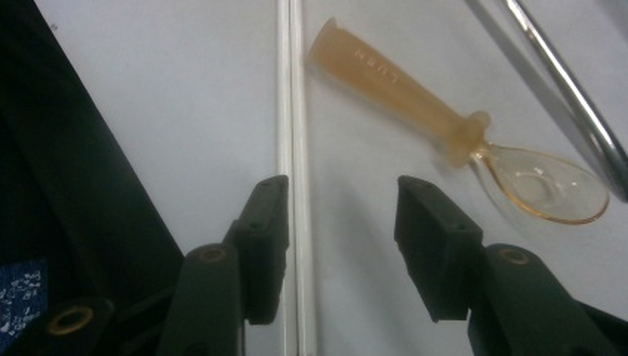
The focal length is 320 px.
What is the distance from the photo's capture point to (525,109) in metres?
0.142

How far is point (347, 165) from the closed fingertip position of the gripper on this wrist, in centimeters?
3.3

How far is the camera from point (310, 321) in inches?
5.41

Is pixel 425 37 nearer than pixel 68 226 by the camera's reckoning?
Yes

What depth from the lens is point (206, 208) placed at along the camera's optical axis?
142 millimetres

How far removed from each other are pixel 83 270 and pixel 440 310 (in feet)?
0.677

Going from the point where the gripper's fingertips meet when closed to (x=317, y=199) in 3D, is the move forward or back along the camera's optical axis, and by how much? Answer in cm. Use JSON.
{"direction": "forward", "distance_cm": 2.9}

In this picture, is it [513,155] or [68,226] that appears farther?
[68,226]

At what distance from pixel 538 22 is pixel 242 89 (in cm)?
13.8

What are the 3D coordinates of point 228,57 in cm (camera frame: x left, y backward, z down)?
(3.9, -14.7, -5.5)

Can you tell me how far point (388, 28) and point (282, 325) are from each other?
14.0 centimetres

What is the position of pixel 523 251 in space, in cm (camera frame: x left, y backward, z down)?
(-4.5, -6.9, 1.6)

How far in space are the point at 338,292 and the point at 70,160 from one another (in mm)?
177

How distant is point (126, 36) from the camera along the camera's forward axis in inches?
5.86

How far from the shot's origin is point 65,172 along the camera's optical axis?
19.1 centimetres

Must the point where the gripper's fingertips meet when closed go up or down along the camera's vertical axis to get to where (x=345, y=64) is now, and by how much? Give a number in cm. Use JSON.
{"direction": "up", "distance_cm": 5.3}

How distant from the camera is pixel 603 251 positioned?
5.40 inches

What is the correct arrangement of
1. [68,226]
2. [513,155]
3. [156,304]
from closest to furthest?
[156,304] < [513,155] < [68,226]

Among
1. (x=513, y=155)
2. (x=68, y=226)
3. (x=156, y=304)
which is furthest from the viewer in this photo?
(x=68, y=226)

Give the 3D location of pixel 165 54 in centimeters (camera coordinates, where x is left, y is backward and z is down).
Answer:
(6.8, -14.8, -5.7)

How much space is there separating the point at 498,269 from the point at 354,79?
95 millimetres

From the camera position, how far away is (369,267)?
0.139 m

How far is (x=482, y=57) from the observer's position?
0.473 ft

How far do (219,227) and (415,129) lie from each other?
0.096m

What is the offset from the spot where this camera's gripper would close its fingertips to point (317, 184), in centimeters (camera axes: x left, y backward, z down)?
(0.7, -2.9, -0.4)

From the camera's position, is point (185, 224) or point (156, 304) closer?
point (156, 304)

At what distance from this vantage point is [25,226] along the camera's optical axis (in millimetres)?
181
